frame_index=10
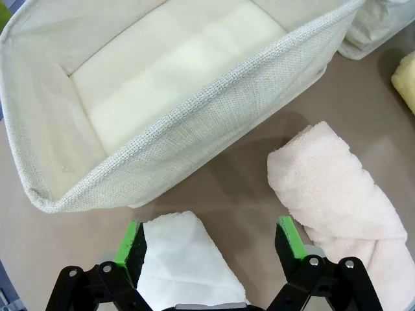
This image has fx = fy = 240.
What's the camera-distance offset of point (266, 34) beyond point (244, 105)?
9.7 centimeters.
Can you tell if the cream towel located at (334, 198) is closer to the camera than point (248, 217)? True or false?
True.
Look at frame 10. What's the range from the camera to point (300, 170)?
17.2 centimeters.
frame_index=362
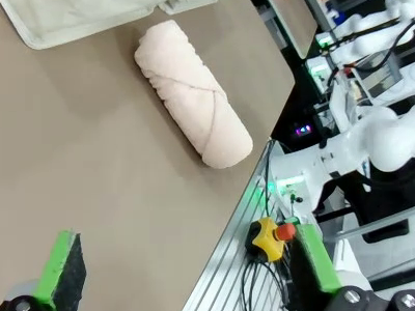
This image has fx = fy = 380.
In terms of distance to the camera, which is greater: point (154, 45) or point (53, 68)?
Point (154, 45).
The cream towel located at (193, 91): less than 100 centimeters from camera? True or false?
True.
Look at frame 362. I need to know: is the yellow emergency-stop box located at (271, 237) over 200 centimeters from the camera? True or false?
False.
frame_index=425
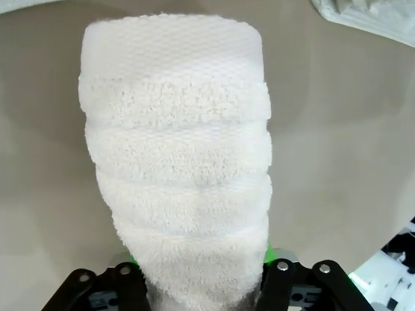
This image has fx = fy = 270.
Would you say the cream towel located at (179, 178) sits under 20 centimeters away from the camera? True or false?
True.
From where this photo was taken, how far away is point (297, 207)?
21.9 centimeters.
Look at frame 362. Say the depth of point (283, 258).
92.1 centimeters.
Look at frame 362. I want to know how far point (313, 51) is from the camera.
215.6 centimeters.
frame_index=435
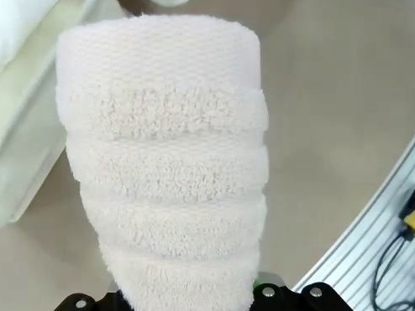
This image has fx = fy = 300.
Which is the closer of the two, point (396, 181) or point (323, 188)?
Point (323, 188).
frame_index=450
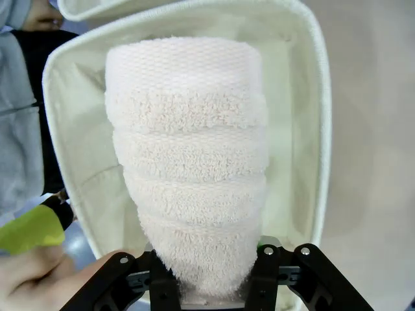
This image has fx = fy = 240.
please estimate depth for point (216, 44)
7.3 centimeters.
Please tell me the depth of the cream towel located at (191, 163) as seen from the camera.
8.1 centimeters.
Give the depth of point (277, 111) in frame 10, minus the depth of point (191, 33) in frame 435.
16.7 centimeters.
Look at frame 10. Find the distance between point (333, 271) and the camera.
8.7 centimeters.
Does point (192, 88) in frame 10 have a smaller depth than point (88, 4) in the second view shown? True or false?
True.
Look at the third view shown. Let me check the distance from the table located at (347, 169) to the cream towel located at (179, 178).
21.8 centimeters.
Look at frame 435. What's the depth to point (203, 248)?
8.3 centimeters.
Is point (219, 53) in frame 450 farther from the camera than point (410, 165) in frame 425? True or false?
False.
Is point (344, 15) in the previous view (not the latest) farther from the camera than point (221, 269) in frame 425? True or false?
True.
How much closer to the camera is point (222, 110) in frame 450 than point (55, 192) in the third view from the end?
5.1 centimeters.
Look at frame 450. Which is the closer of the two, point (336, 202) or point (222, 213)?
Point (222, 213).
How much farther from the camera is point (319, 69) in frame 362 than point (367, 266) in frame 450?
173.3 centimeters.
